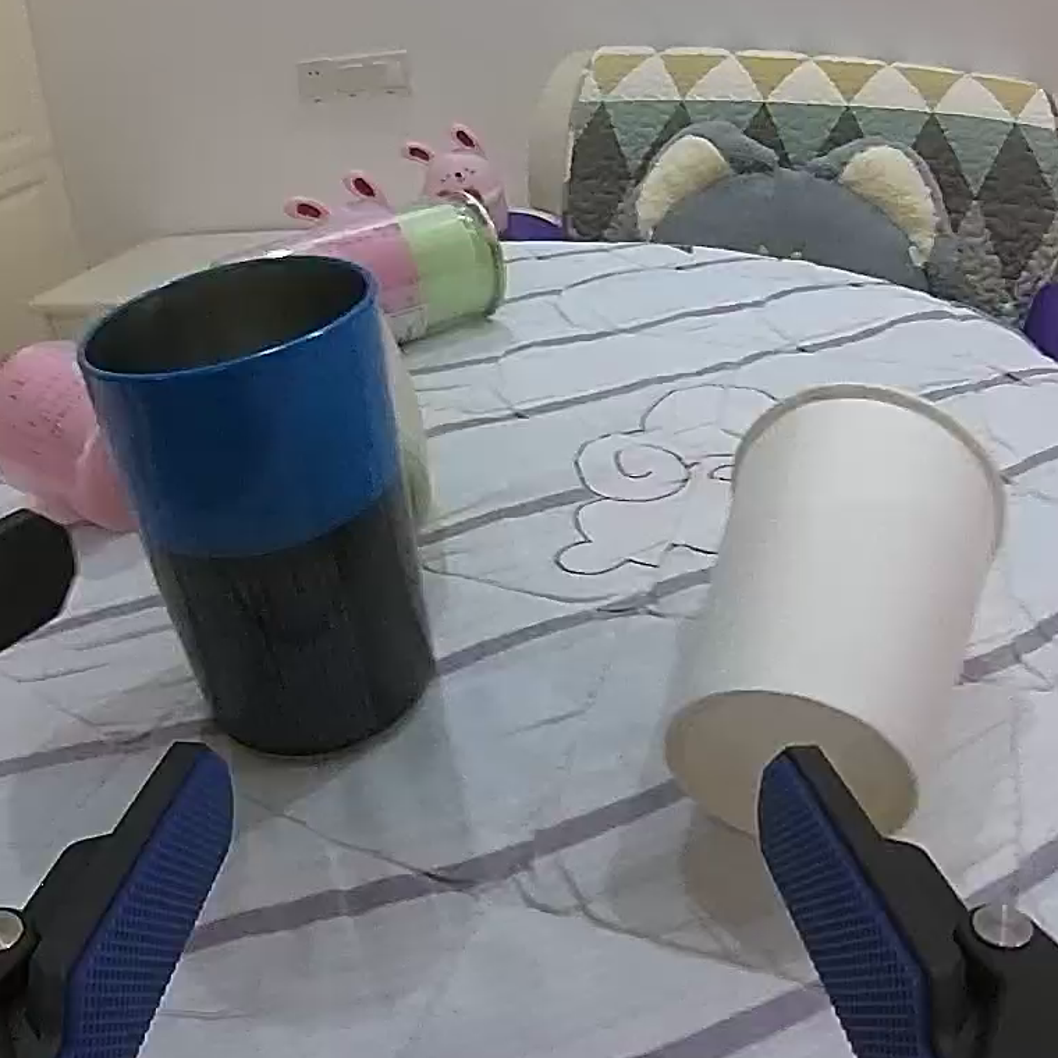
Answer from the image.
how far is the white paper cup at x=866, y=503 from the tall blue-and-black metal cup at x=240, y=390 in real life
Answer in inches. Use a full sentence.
The straight-line distance between the tall blue-and-black metal cup at x=240, y=390 and the white paper cup at x=866, y=503 is 5.0 in.
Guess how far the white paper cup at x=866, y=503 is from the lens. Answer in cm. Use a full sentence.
The white paper cup at x=866, y=503 is at a depth of 16.6 cm.
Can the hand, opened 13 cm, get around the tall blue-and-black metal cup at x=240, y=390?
Yes
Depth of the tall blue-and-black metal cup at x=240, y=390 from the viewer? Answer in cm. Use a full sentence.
In this image, the depth of the tall blue-and-black metal cup at x=240, y=390 is roughly 15.2 cm.
